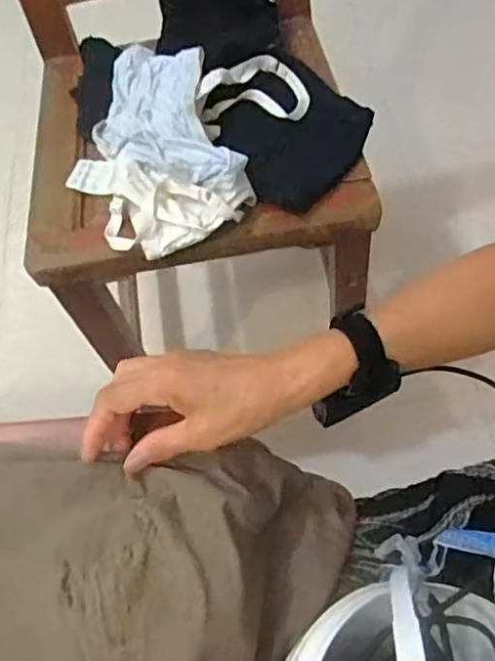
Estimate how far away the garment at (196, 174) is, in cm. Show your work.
Edge pixels: (200, 47), (118, 251)
Real size ≈ 23.7 cm
Size in the image = √((200 − 118)² + (251 − 47)²) = 220 px
Focal length ≈ 610 px
Distance = focal length × real size / size in the image = 610 × 23.7 / 220 = 65.7 cm
